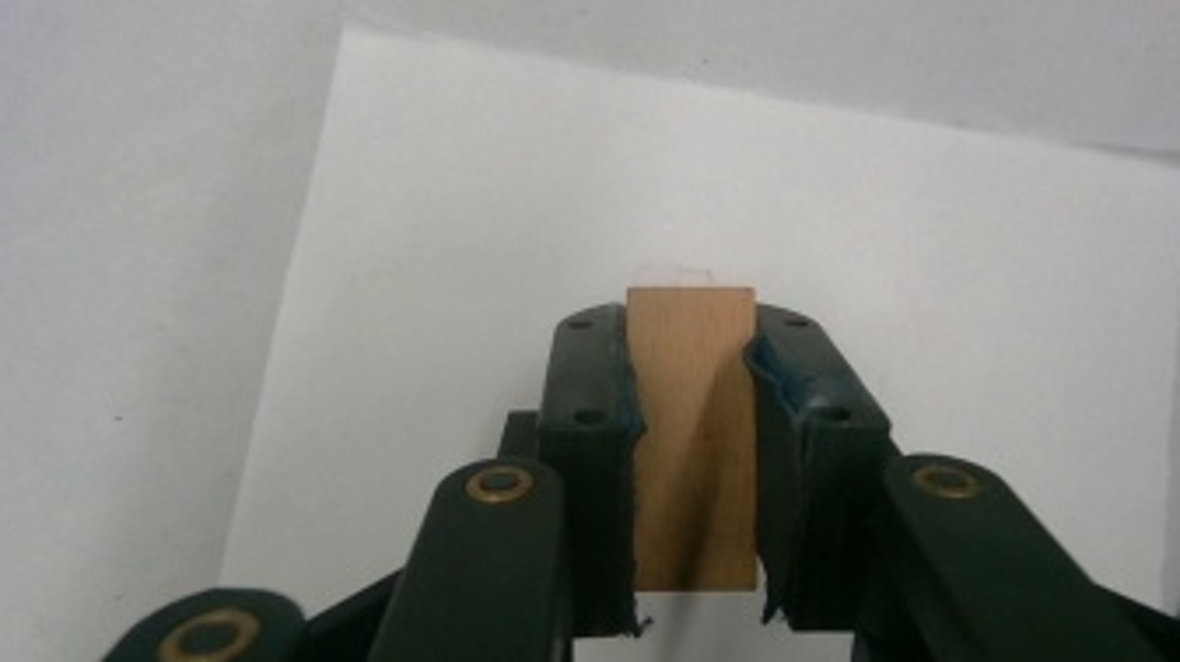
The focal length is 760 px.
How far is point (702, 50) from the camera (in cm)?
12.8
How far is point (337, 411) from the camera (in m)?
0.118
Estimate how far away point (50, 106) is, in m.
0.122
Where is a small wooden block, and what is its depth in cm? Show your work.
Position in the image: (688, 323)
Edge pixels: (691, 288), (691, 590)
Apparent size = 590 - 288 = 302 px
Physical size ≈ 4.0 cm
Depth = focal length · physical size / apparent size = 760 · 4.0 / 302 = 10.1 cm
